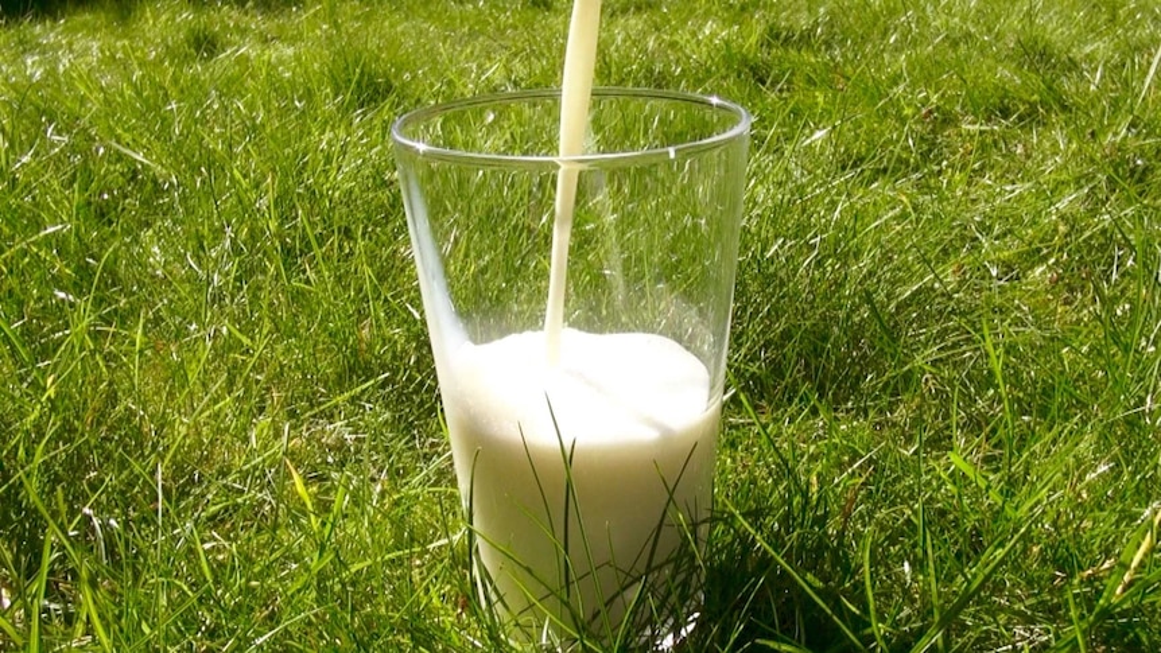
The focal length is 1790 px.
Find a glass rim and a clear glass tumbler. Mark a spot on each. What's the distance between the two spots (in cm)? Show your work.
Glass rim: at (574, 159), depth ≈ 38.5 cm
Clear glass tumbler: at (614, 360), depth ≈ 43.9 cm
Gap in the image plane ≈ 4.5 cm
Depth gap = 43.9 - 38.5 = 5.4 cm
Straight-line distance = √(gap in the image plane² + depth gap²) = √(4.5² + 5.4²) = 7.0 cm
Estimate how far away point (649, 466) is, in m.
0.427
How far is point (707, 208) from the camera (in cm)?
41.5
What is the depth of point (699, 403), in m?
0.436
